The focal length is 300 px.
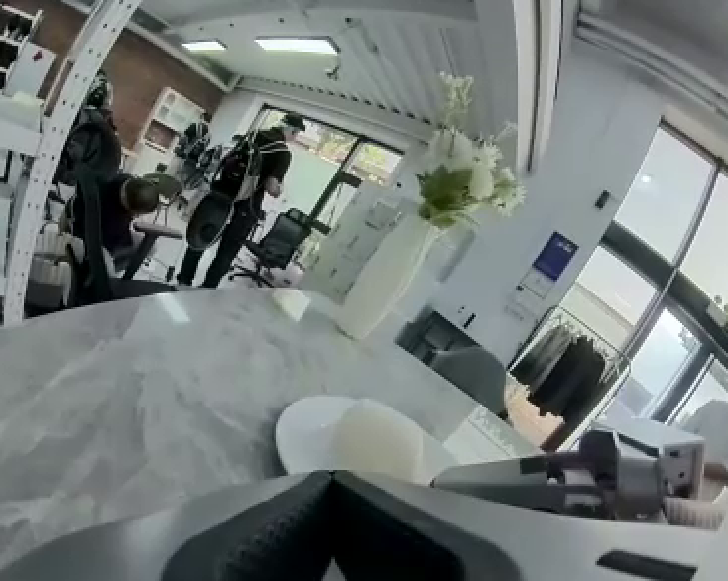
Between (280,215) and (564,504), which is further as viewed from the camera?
(280,215)

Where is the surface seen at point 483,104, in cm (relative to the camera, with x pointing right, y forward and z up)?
(113.5, 260.4, 176.4)

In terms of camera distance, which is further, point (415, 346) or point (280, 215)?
point (280, 215)

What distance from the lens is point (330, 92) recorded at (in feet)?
13.572

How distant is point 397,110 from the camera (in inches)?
144.68

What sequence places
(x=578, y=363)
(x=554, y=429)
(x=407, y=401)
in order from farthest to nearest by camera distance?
(x=554, y=429)
(x=578, y=363)
(x=407, y=401)

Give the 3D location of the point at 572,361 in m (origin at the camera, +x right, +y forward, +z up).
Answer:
(1.941, 2.488, -0.607)

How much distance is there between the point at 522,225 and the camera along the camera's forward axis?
3079 mm

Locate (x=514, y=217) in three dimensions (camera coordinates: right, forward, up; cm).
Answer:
(162.1, 312.1, 80.9)

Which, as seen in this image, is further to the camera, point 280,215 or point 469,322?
point 280,215

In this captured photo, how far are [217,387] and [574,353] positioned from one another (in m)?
3.142

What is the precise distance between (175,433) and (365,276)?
355mm

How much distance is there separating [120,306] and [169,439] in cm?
13.1

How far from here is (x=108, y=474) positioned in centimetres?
8.5

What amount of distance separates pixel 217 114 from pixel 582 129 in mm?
5651

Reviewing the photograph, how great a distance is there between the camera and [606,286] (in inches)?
112.78

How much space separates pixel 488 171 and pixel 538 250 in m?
3.080

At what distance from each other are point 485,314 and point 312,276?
77.26 inches

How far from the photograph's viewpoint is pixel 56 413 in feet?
0.294

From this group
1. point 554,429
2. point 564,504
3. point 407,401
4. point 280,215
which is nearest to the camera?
point 564,504

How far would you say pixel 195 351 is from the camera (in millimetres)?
205

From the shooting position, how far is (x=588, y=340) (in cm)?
254.7

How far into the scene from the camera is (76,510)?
63 mm
